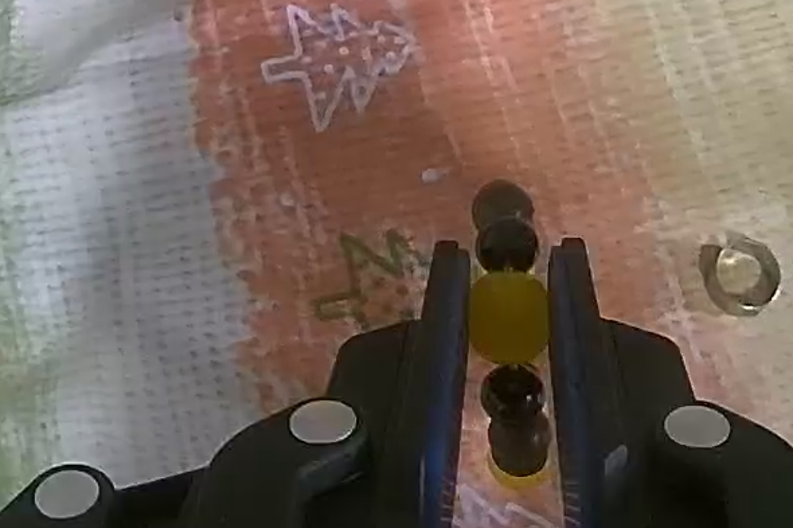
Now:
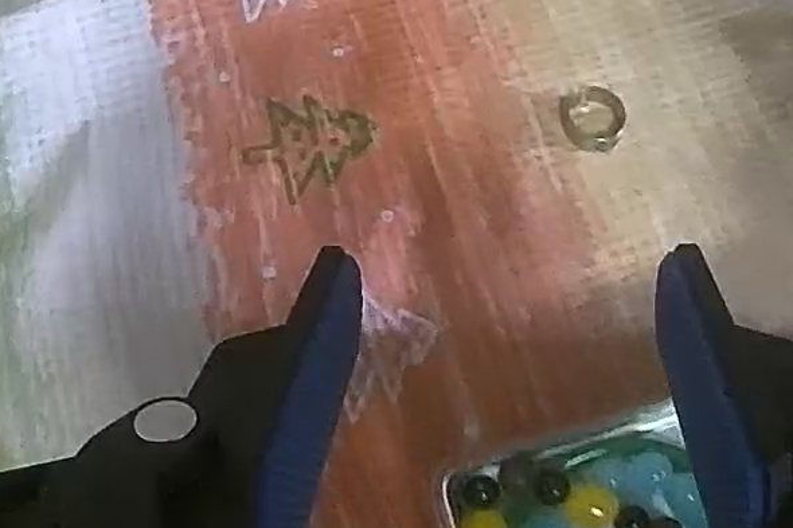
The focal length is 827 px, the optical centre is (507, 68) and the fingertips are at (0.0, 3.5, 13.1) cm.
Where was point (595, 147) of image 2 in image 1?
[742, 310]
